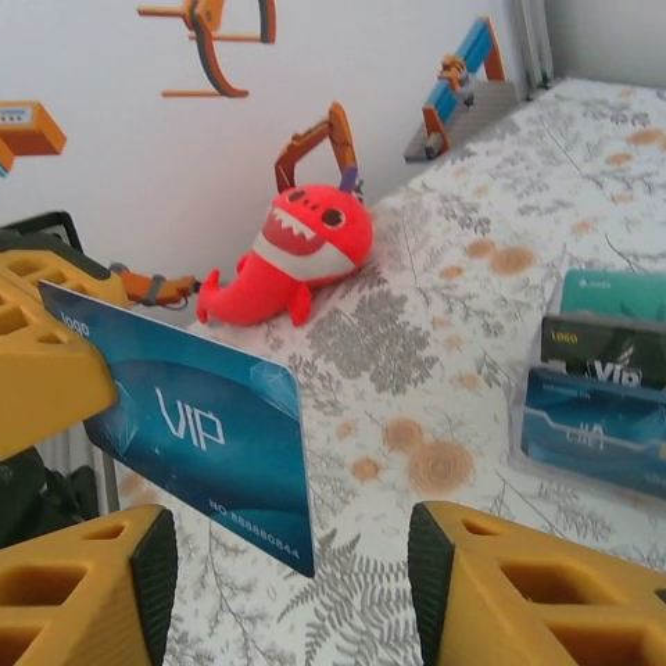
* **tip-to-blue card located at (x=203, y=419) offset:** left by 2 cm / up by 0 cm / forward by 3 cm
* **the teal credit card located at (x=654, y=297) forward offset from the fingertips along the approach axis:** 23 cm
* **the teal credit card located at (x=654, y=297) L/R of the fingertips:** right
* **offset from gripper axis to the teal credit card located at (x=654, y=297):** right by 22 cm / down by 5 cm
